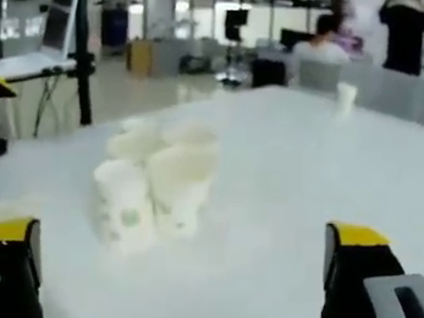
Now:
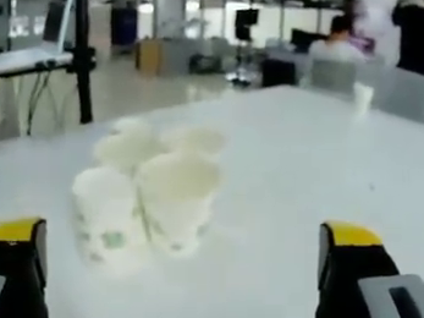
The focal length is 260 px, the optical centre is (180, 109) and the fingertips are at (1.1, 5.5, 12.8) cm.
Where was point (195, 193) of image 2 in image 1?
[196, 180]
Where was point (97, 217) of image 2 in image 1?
[117, 199]
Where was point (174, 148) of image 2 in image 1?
[175, 144]
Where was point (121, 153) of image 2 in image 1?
[132, 148]
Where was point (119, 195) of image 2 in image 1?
[134, 182]
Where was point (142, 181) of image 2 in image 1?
[151, 171]
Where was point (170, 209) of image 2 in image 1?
[175, 194]
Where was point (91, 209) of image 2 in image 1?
[111, 193]
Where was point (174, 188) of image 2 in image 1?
[177, 177]
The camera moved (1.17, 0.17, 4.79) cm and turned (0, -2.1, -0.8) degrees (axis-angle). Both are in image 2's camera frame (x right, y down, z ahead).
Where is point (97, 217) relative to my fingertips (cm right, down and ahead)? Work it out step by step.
In image 1: (117, 199)
Lens distortion: too large to triangulate
Estimated depth ≈ 17.6 cm
Right of the camera ≈ -6.2 cm
Down from the camera ≈ 8.0 cm
Offset = (right, down, depth) - fingertips = (-6.2, 8.0, 17.6) - (1.1, 5.5, 12.8) = (-7.3, 2.5, 4.8) cm
Between the fingers? no
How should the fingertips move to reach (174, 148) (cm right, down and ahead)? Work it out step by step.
In image 1: (175, 144)
Lens distortion: too large to triangulate
Estimated depth ≈ 26.2 cm
Right of the camera = (x - centre x) · depth / focal length = (174 - 180) · 26.2 / 260 = -0.6 cm
Down from the camera = (y - centre y) · depth / focal length = (148 - 109) · 26.2 / 260 = 3.9 cm
Offset = (right, down, depth) - fingertips = (-0.6, 3.9, 26.2) - (1.1, 5.5, 12.8) = (-1.7, -1.6, 13.4) cm
Between the fingers? no
